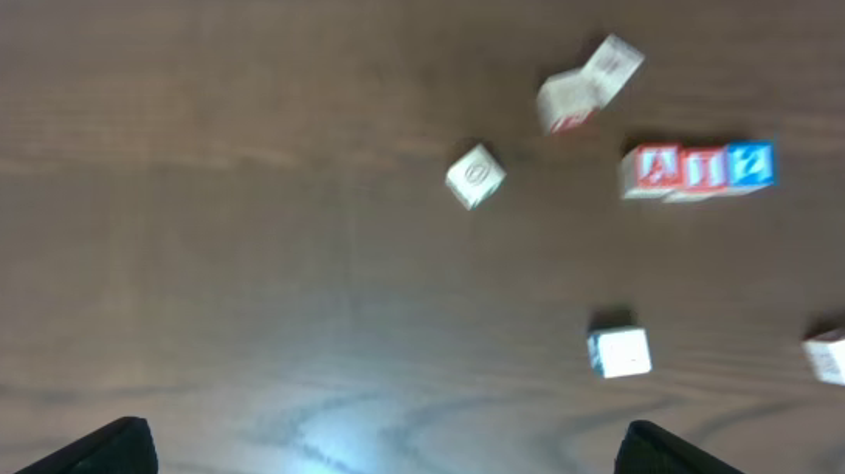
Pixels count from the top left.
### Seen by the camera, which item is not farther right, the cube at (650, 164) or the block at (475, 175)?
the block

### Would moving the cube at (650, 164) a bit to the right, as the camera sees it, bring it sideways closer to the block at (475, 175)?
no

